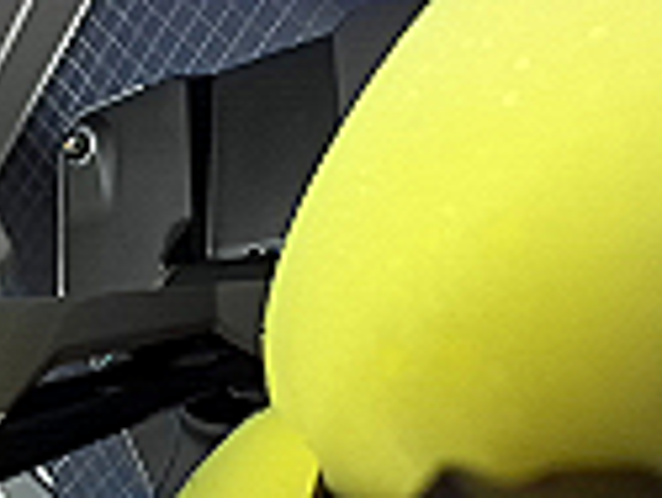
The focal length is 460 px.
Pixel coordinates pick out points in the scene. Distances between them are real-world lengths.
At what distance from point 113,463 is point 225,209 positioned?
0.703 meters

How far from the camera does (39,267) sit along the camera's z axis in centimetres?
107.1

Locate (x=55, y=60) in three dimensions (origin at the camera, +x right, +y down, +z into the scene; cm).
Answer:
(-62.8, -42.9, 102.0)

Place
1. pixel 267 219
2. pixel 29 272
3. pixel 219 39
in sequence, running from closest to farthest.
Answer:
pixel 267 219, pixel 219 39, pixel 29 272

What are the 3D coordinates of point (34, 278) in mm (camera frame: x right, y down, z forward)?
(-720, 71, 1080)

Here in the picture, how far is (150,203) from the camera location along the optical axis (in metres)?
0.561

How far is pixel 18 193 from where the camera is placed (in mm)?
1085

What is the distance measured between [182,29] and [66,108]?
1.152 feet

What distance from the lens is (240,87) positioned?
1.900 ft

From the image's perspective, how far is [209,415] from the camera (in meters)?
0.479

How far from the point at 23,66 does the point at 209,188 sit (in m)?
0.756

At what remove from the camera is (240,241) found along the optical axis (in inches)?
20.99

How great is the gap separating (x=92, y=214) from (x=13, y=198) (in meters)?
0.678

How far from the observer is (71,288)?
0.602 meters

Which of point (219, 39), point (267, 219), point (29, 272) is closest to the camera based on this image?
point (267, 219)

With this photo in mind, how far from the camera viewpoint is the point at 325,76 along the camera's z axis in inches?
20.84

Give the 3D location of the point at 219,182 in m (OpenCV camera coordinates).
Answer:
(-0.136, -0.081, 0.559)

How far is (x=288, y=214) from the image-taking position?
0.514m

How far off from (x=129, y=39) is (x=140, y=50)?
0.040 metres

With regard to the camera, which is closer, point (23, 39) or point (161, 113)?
point (161, 113)

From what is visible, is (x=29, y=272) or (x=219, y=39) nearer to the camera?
(x=219, y=39)

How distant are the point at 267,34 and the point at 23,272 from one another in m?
0.814

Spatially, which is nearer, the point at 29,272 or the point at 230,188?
the point at 230,188
